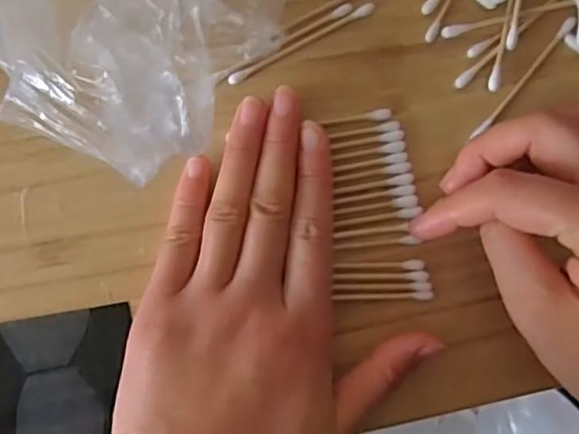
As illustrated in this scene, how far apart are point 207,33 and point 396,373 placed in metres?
0.160

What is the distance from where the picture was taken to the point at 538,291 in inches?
8.79

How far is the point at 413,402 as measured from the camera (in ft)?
0.871

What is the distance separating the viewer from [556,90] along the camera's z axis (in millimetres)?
272

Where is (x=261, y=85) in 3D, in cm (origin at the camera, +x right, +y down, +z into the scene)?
(-1.2, -5.7, 26.7)

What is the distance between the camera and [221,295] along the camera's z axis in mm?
248

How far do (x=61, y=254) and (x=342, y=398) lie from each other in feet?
0.428

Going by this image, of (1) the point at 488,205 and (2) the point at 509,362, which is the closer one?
(1) the point at 488,205

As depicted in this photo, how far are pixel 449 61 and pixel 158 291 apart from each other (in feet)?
0.517

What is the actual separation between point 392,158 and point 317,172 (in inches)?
1.42

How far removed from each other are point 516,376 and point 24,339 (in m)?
0.210

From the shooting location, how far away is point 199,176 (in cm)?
25.8

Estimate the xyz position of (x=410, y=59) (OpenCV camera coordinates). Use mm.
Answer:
(53, -69, 271)

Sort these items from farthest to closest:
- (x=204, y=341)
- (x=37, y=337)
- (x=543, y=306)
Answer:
(x=37, y=337) > (x=204, y=341) > (x=543, y=306)

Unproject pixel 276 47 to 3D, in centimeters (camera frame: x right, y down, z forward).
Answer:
(-0.6, -7.3, 26.3)

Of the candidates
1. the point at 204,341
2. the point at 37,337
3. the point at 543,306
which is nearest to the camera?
the point at 543,306

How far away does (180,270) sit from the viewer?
0.828 ft

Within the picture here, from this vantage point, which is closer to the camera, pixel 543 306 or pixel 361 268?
pixel 543 306

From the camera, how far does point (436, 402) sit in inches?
10.57

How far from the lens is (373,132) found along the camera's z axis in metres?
0.268

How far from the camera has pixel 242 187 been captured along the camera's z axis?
0.831 feet

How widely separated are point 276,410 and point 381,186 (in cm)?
10.0

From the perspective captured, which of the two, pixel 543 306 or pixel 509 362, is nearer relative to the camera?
pixel 543 306
